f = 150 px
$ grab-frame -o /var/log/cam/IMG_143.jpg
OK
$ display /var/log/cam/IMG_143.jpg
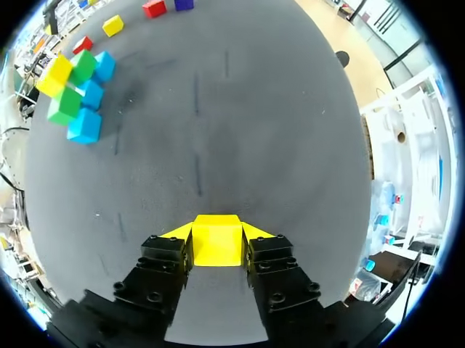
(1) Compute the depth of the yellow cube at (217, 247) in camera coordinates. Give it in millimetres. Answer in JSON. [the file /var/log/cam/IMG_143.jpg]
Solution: {"estimate_mm": 83}
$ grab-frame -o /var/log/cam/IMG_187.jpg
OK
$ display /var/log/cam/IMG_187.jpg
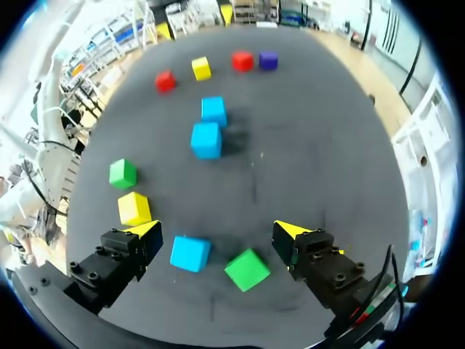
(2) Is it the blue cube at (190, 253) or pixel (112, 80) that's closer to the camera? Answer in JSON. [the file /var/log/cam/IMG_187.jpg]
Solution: {"estimate": "blue cube at (190, 253)"}
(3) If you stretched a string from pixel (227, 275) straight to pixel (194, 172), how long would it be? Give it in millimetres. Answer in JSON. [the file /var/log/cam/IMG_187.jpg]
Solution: {"estimate_mm": 129}
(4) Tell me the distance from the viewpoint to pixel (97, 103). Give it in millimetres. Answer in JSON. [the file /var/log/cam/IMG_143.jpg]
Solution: {"estimate_mm": 126}
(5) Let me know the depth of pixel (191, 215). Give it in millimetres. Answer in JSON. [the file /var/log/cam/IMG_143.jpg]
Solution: {"estimate_mm": 127}
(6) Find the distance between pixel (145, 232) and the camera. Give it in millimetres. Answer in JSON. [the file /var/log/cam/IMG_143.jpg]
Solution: {"estimate_mm": 124}
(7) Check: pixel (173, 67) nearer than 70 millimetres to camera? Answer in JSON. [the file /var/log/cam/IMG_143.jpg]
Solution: {"estimate": false}
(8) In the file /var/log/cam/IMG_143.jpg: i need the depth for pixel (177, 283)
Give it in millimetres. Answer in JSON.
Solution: {"estimate_mm": 49}
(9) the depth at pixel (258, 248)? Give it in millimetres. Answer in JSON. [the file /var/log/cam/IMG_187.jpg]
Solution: {"estimate_mm": 145}
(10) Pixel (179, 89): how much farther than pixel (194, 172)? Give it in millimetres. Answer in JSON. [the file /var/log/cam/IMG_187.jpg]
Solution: {"estimate_mm": 74}
